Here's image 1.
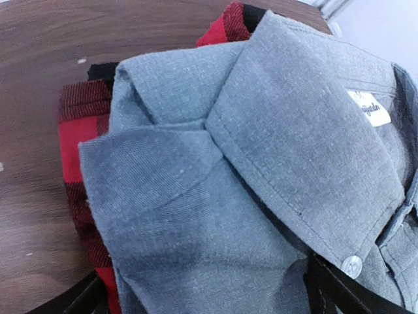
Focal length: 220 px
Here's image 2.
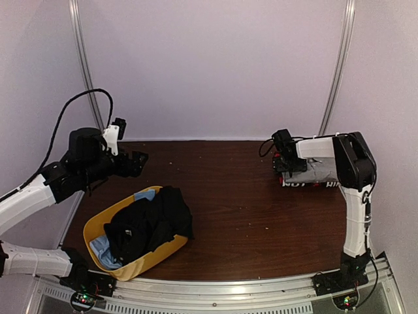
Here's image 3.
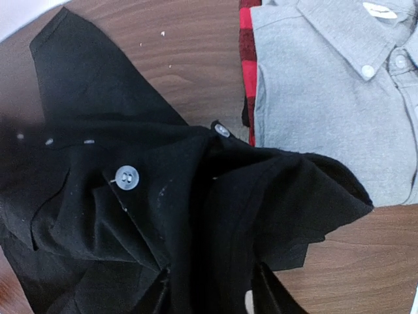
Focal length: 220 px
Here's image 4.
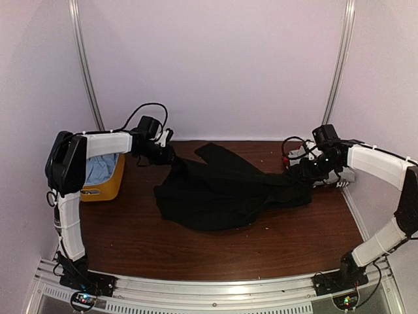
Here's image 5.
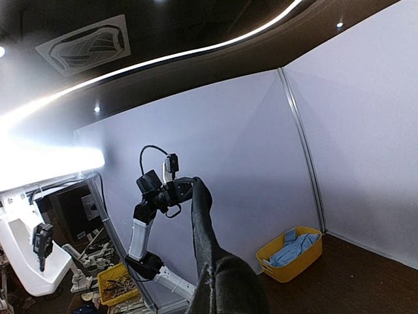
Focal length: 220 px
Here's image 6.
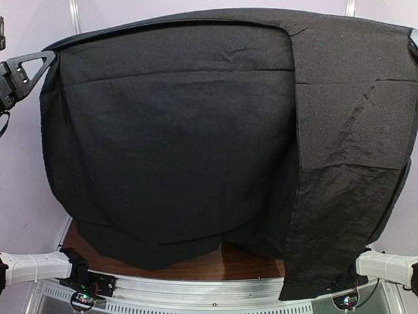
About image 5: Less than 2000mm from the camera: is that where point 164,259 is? yes
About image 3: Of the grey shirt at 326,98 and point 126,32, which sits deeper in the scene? point 126,32
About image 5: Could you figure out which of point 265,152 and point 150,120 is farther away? point 265,152
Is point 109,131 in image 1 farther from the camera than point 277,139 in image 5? no
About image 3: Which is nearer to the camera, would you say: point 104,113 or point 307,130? point 307,130
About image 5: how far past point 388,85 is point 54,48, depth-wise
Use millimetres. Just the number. 1137
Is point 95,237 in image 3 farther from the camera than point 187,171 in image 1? yes
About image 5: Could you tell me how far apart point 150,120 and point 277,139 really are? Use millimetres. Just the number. 608
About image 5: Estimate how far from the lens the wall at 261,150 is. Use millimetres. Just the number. 1035
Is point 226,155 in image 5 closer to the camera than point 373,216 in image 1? no
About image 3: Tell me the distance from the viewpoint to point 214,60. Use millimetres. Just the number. 232
